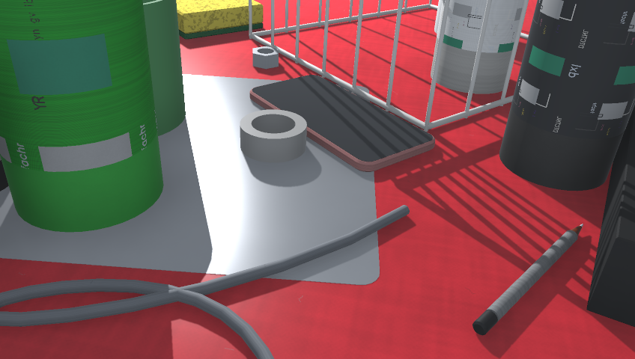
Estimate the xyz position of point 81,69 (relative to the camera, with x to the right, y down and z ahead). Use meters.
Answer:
(-0.115, -0.054, 0.272)

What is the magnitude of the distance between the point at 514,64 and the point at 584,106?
264mm

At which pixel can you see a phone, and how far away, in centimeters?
[345, 122], 43.7 centimeters

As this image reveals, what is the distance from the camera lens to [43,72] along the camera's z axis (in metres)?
0.266

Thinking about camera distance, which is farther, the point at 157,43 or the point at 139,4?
the point at 157,43

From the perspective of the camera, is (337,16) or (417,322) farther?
(337,16)

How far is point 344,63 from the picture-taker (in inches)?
22.61

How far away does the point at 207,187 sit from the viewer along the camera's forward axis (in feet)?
1.189

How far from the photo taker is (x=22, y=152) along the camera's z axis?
11.44 inches

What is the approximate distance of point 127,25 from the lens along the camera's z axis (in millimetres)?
283

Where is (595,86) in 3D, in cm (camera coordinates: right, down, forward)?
(17.1, -5.7, 34.2)

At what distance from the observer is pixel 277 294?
0.281m

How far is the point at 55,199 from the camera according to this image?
304 millimetres

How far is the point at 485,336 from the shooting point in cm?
26.4

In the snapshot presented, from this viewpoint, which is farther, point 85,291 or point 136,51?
point 136,51

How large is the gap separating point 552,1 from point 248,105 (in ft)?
0.811

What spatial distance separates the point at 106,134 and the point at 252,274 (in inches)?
4.23

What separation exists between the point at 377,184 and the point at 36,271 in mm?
211

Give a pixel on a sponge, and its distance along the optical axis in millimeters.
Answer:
(216, 17), 625 millimeters
